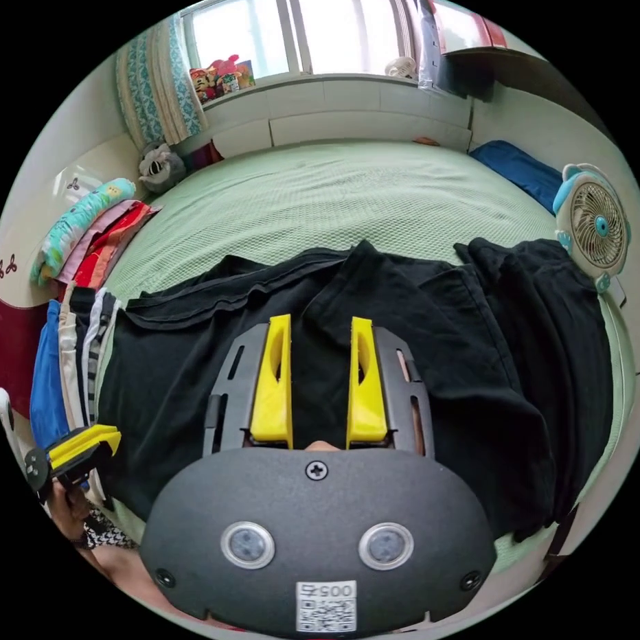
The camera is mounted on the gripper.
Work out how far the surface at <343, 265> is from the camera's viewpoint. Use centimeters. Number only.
22.1
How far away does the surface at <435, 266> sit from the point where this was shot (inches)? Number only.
8.4
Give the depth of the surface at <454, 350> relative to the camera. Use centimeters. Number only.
15.8
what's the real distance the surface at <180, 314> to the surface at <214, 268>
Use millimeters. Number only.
83
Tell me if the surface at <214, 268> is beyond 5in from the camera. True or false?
true
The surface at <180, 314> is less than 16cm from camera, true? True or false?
false
